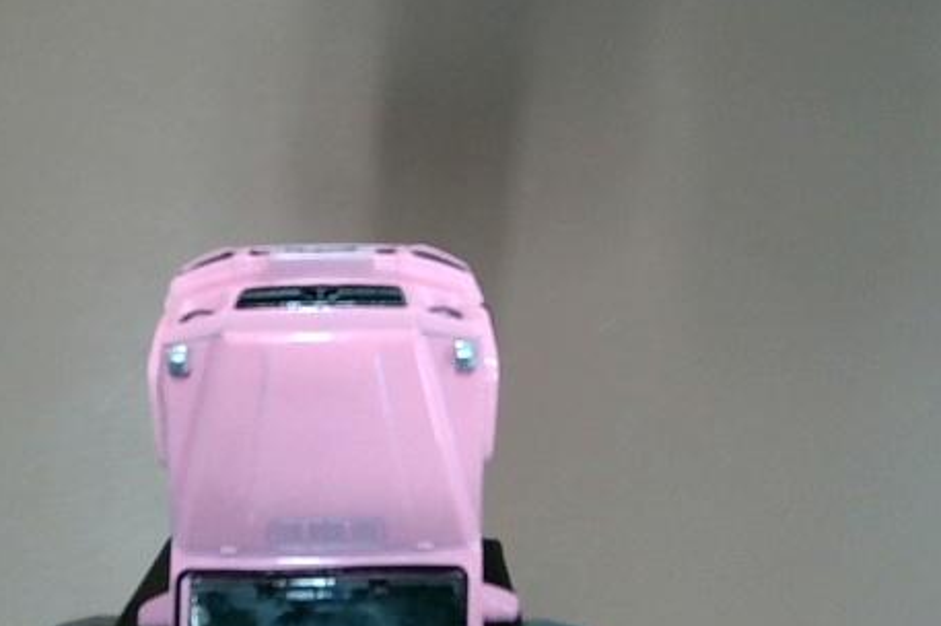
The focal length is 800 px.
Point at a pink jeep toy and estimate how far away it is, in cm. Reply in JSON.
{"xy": [324, 377], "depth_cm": 11.6}
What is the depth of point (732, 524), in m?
0.376
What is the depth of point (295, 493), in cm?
11.9
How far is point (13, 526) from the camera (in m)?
0.361
